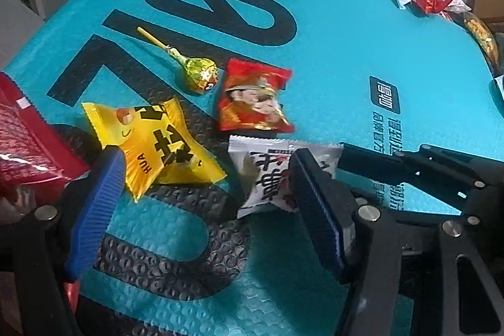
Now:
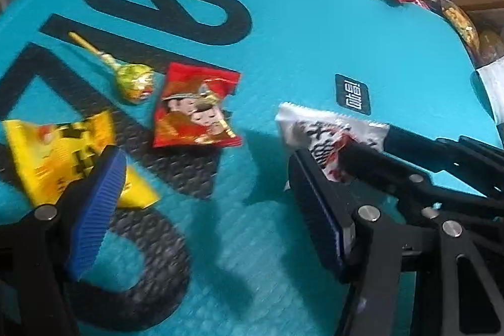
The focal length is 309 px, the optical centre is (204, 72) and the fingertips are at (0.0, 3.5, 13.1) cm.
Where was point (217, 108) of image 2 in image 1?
[274, 99]
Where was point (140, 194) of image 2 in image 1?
[210, 171]
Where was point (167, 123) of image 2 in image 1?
[231, 110]
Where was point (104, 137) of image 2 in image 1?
[174, 121]
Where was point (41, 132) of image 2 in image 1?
[120, 114]
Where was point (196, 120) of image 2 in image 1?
[257, 109]
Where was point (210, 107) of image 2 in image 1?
[269, 98]
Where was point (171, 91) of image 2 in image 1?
[232, 83]
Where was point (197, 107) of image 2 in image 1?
[258, 97]
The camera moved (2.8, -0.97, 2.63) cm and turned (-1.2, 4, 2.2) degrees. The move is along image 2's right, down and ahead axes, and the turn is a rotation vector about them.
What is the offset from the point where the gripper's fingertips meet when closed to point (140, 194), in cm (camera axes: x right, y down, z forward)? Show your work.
Same point in image 1: (210, 171)
Lens distortion: too large to triangulate
Estimated depth ≈ 15.5 cm
Right of the camera ≈ -3.4 cm
Down from the camera ≈ 6.6 cm
Offset = (right, down, depth) - fingertips = (-3.4, 6.6, 15.5) - (0.0, 3.5, 13.1) = (-3.4, 3.1, 2.4) cm
Is that point where the fingertips would close? no
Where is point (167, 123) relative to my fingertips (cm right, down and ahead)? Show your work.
Same point in image 1: (231, 110)
Lens distortion: small
With the camera's turn undone = (231, 110) rotated by (1.2, -4, -2.2) degrees = (211, 103)
Shift in x = 211 - 167 = 44 px
Pixels from centre = 211 - 204 = 7 px
Depth = (focal length × move right - pixels from centre × move ahead) / shift = (309 × 2.8 - 7 × 2.63) / 44 = (865.2 - 18.41) / 44 = 846.79 / 44 = 19.2 cm
Right of the camera = (x - centre x) × depth / focal length = (167 - 204) × 19.2 / 309 = -2.3 cm
Down from the camera = (y - centre y) × depth / focal length = (123 - 72) × 19.2 / 309 = 3.2 cm
Offset = (right, down, depth) - fingertips = (-2.3, 3.2, 19.2) - (0.0, 3.5, 13.1) = (-2.3, -0.3, 6.1) cm
Is that point where the fingertips would close? no
